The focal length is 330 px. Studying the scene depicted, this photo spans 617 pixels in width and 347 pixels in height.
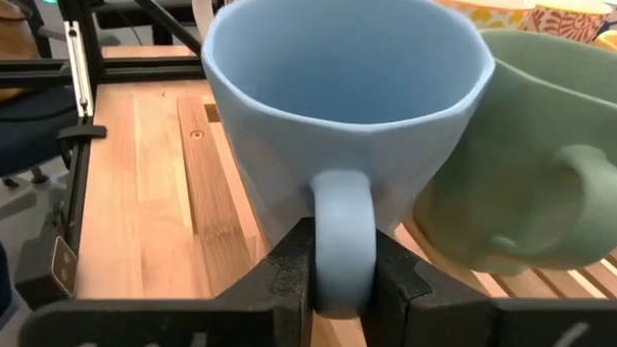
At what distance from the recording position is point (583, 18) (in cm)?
19.9

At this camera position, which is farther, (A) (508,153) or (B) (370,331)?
(A) (508,153)

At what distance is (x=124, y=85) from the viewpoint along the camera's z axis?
59.6 centimetres

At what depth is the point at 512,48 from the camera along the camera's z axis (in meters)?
0.162

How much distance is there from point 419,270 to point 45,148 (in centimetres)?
114.5

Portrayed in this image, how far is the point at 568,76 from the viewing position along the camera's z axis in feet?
0.533

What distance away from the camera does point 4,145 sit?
2.737 ft

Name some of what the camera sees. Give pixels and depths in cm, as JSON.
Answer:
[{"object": "green mug", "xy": [531, 161], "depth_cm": 12.1}, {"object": "blue mug", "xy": [347, 99], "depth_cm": 16.0}]

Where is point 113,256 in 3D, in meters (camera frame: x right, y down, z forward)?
(-0.200, 0.085, 0.333)

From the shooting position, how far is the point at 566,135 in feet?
0.369

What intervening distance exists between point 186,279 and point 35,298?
120 millimetres

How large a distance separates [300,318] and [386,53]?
0.120 m

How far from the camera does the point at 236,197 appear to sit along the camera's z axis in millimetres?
187

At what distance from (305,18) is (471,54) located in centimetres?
6.6

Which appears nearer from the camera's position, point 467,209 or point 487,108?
point 487,108

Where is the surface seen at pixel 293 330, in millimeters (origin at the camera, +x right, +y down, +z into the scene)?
(-2, 25, 52)

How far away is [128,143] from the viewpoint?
1.552 ft

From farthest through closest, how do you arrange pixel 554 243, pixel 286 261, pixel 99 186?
pixel 99 186 → pixel 554 243 → pixel 286 261
